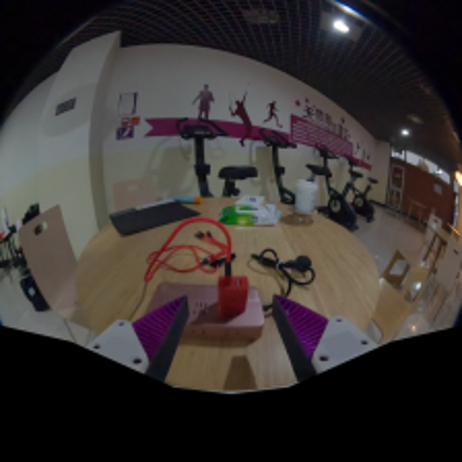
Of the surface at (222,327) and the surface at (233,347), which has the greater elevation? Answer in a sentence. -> The one that's higher is the surface at (222,327).
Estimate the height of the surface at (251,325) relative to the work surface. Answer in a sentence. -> Measured up from the work surface, the surface at (251,325) is at 2.8 cm.
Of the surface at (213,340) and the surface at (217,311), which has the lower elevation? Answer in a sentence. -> Of the surface at (213,340) and the surface at (217,311), the surface at (213,340) is lower.
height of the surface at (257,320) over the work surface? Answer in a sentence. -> Relative to the work surface, the height of the surface at (257,320) is 2.9 cm.
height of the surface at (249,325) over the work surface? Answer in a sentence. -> The surface at (249,325) is 2.8 cm above the work surface.
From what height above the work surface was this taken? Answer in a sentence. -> The lens's height over the work surface is 21.9 cm.
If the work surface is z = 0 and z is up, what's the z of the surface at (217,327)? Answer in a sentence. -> Measured up from the work surface, the surface at (217,327) is at 2.7 cm.
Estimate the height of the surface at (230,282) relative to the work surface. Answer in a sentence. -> Relative to the work surface, the height of the surface at (230,282) is 7.4 cm.
